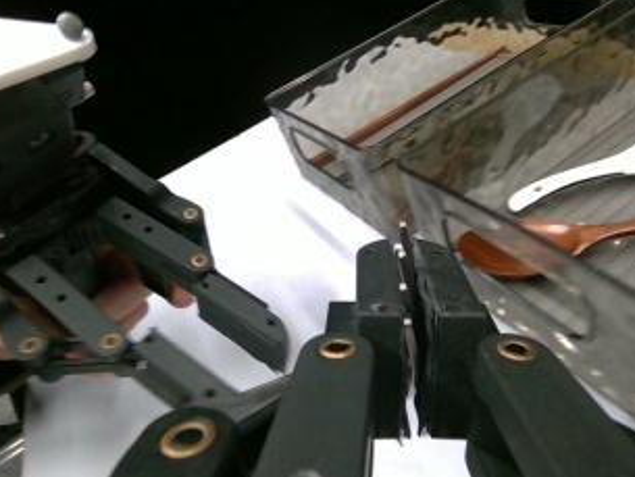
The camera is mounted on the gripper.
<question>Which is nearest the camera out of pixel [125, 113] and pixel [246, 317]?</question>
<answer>Of pixel [125, 113] and pixel [246, 317], nearest the camera position is pixel [246, 317].</answer>
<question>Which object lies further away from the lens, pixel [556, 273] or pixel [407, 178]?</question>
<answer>Of the pair pixel [556, 273] and pixel [407, 178], the one farther out is pixel [407, 178].</answer>
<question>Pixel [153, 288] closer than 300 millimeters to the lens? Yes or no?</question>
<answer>yes</answer>
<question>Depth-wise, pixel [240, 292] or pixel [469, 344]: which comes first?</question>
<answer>Of pixel [240, 292] and pixel [469, 344], the camera is closer to pixel [469, 344].</answer>
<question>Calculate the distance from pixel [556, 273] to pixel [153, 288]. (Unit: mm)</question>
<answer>The direct distance between pixel [556, 273] and pixel [153, 288] works out to 174 millimeters.</answer>
